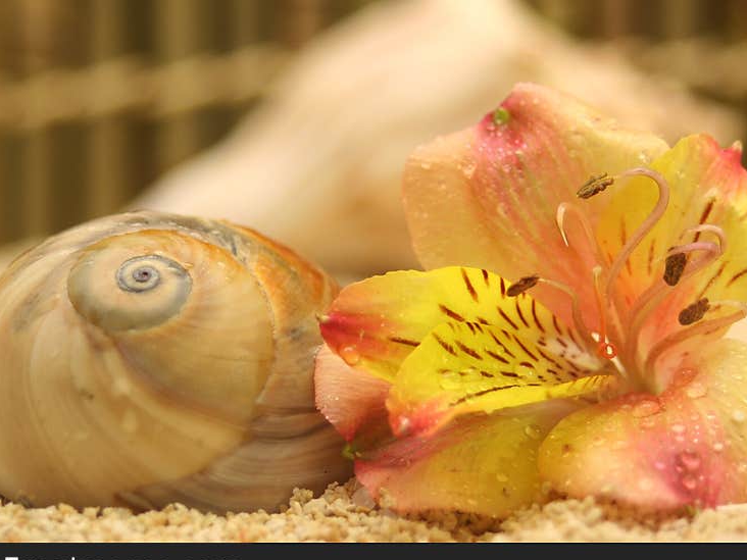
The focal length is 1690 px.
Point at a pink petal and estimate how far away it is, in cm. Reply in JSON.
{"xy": [517, 190], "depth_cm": 22.4}
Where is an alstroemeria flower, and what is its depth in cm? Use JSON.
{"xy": [564, 325], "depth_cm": 22.0}
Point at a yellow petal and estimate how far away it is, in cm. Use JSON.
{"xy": [425, 307], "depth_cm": 21.4}
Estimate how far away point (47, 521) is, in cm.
20.7
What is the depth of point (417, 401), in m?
0.200
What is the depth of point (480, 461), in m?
0.209
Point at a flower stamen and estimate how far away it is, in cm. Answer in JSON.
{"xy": [643, 225], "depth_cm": 21.0}
